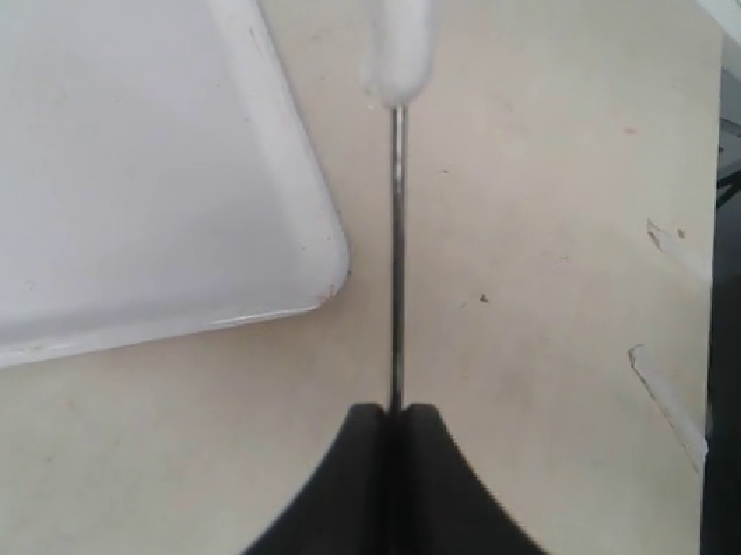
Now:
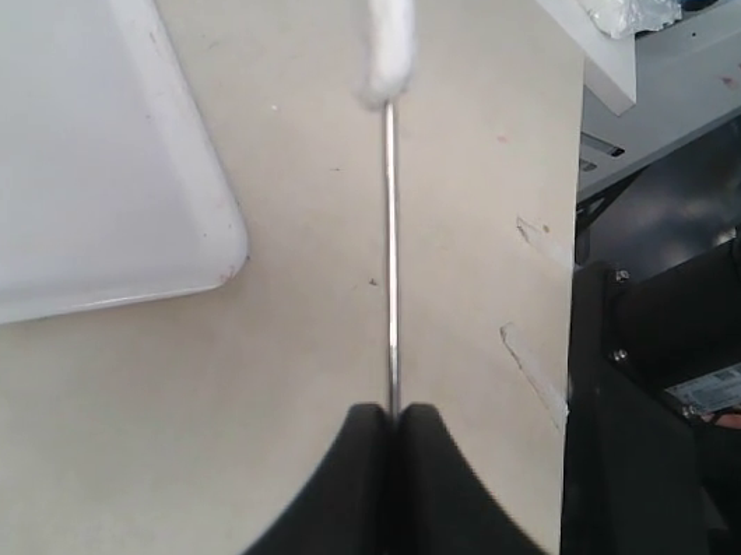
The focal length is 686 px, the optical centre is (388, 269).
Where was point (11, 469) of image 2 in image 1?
[94, 514]
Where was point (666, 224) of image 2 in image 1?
out of view
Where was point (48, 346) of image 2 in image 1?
[136, 375]
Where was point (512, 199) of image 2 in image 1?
[641, 200]
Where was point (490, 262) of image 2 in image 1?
[616, 273]
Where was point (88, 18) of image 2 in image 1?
[187, 14]
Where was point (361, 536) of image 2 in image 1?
on the gripper
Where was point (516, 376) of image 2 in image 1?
[647, 407]
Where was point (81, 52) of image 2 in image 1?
[179, 51]
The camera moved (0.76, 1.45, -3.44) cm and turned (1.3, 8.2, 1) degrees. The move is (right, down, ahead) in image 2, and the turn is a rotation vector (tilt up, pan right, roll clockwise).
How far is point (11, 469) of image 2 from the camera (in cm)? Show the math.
In image 1: (94, 514)
Lens distortion: small
Without the rotation = (94, 514) rotated by (-1.3, -8.2, -1) degrees = (-29, 558)
Disparity in y = 558 - 469 = 89 px
Pixels from centre = 558 - 269 = 289 px
Depth = (focal length × move down - pixels from centre × move ahead) / disparity = (686 × 1.45 - 289 × (-3.44)) / 89 = (994.7 - (-994.16)) / 89 = 1988.86 / 89 = 22.3 cm
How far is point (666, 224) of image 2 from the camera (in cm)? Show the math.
In image 1: out of view, so can't triangulate
Depth by eye ≈ 286.2 cm
